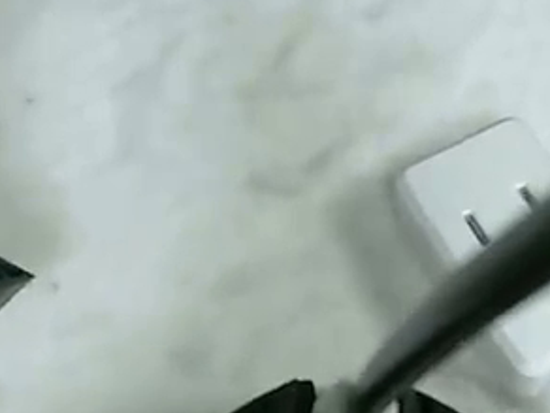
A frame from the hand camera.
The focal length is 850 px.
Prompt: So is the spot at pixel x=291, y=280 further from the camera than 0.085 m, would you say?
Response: Yes

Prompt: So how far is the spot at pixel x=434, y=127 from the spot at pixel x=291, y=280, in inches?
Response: 1.9 in

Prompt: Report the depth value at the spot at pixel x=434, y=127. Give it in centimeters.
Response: 18.9 cm

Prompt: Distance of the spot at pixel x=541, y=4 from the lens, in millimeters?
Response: 201 mm

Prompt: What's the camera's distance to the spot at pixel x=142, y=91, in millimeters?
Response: 203 mm

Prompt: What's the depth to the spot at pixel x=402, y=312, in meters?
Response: 0.169 m

